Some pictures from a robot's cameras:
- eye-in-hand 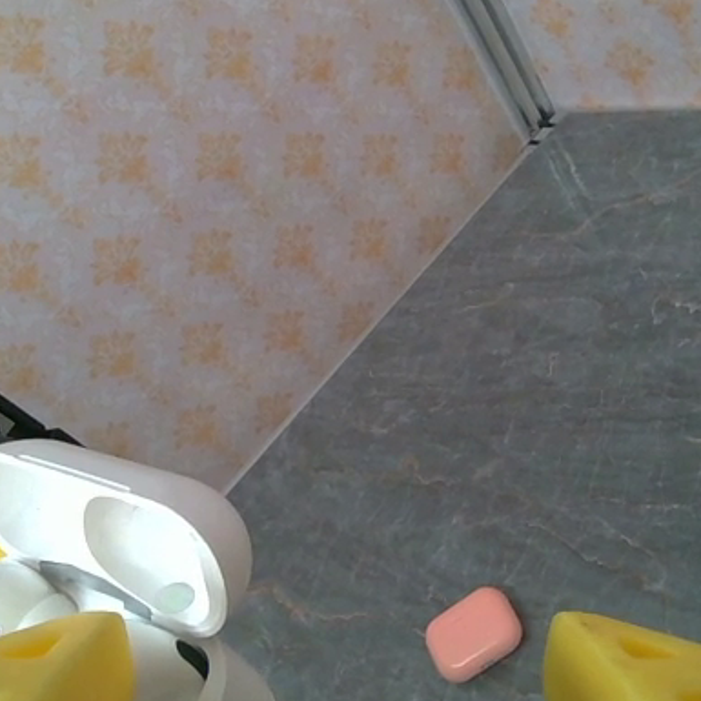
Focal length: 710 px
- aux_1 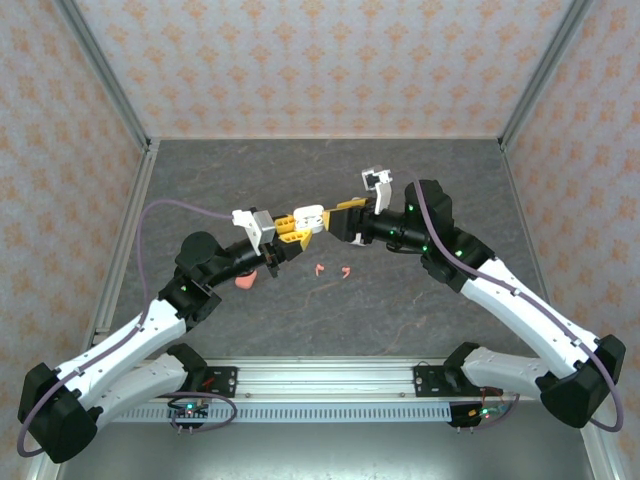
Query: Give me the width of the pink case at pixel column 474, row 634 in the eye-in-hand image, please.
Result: Roughly 4.3 cm
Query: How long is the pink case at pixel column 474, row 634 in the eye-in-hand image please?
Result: Roughly 6.1 cm
